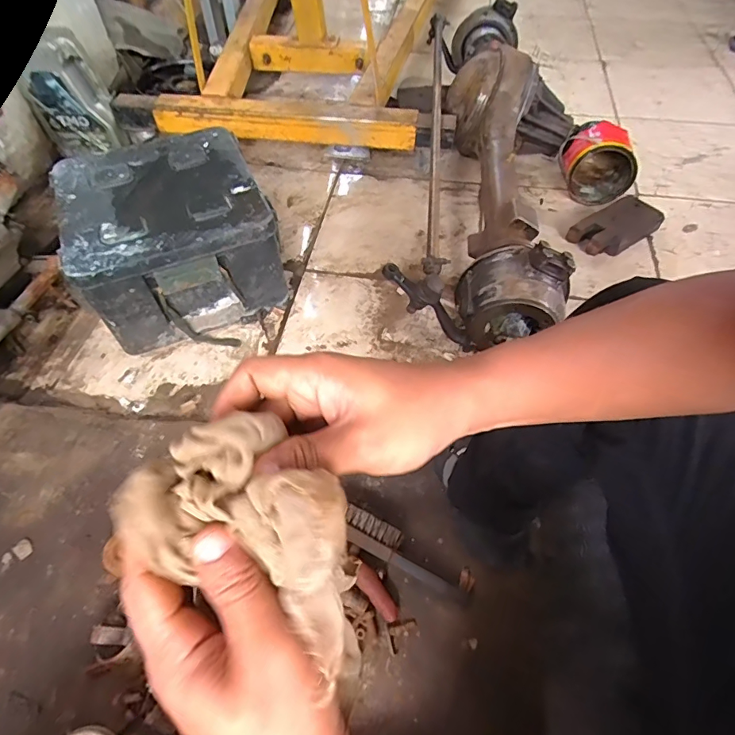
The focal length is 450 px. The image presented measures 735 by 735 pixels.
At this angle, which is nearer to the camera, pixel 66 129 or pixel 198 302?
pixel 198 302

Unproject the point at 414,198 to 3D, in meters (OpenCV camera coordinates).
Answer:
(0.124, -0.444, 1.174)

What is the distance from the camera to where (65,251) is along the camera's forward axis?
742mm

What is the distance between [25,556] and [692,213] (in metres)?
1.468

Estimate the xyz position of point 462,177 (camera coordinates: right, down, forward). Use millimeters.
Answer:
(257, -515, 1215)

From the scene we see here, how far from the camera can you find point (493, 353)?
255mm

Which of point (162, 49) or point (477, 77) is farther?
point (162, 49)

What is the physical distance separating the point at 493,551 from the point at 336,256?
2.332 ft

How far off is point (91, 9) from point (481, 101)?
3.399 ft

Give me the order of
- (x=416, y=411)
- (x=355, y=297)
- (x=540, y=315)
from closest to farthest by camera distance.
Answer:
(x=416, y=411)
(x=540, y=315)
(x=355, y=297)

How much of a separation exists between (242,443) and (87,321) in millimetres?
897

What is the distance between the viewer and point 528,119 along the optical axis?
109.0 cm

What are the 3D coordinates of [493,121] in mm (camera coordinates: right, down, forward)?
(282, -551, 1005)

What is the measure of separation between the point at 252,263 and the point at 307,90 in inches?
34.51

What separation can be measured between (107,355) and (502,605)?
32.85 inches

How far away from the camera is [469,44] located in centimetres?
125.9

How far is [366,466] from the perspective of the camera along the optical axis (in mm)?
227

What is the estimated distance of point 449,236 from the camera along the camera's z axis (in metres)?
1.089

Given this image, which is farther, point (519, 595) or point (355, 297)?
point (355, 297)

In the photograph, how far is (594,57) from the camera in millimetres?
1474

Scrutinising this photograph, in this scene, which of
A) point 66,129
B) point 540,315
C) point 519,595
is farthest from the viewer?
point 66,129

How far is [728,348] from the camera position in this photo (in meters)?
0.240

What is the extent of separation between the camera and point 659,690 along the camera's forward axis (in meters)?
0.303
